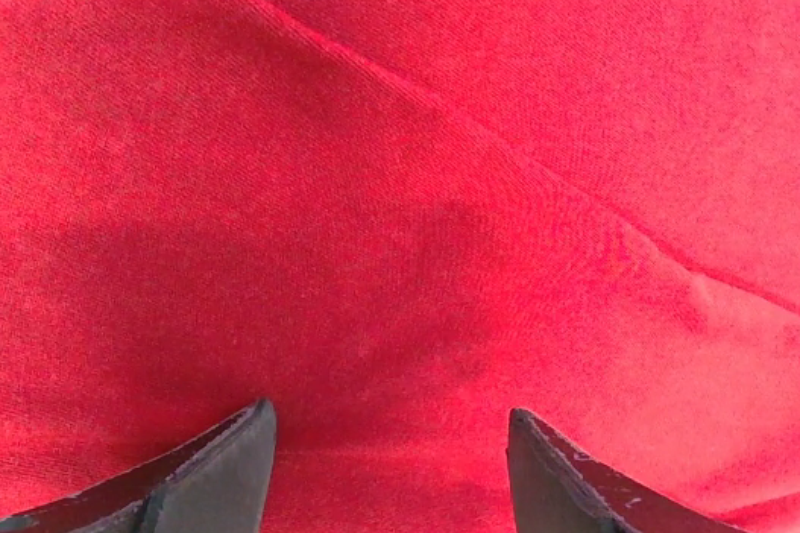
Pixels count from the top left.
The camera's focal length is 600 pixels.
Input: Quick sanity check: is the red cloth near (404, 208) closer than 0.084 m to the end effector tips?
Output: Yes.
